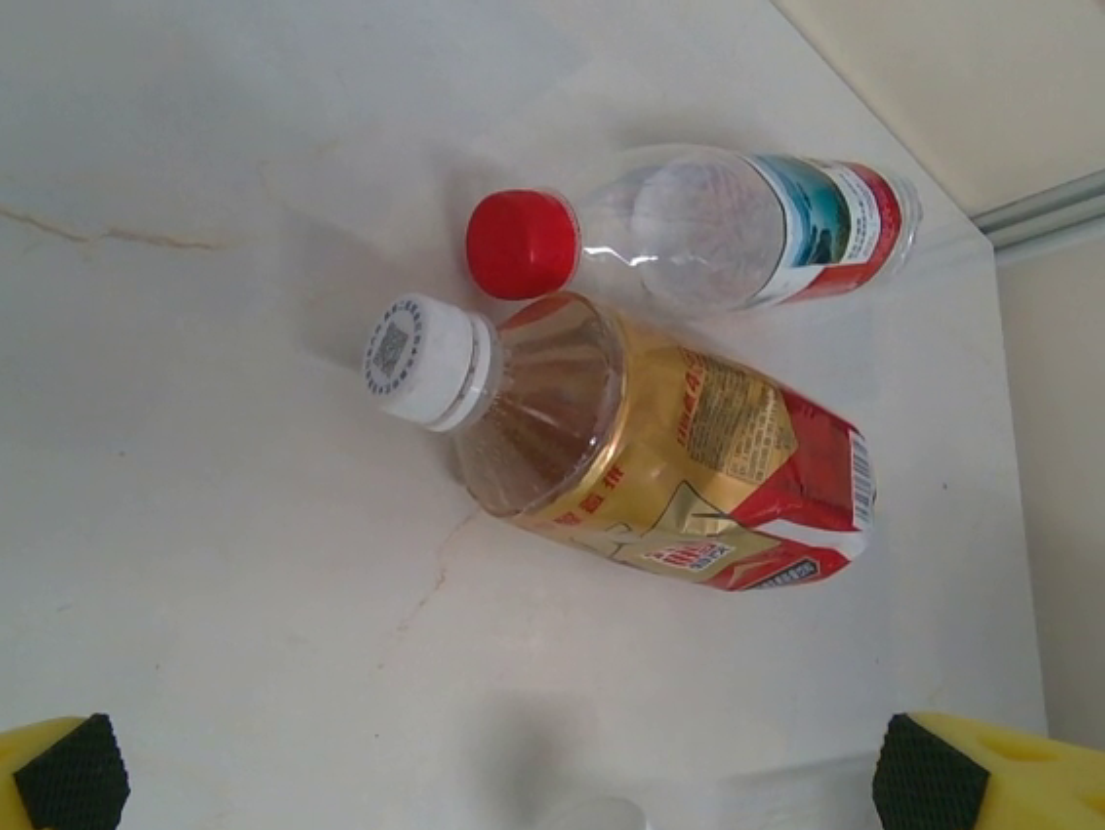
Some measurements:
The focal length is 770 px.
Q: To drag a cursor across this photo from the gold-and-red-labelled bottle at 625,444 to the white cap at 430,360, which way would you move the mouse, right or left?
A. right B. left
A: B
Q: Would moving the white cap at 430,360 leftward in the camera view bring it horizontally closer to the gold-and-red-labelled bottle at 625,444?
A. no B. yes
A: A
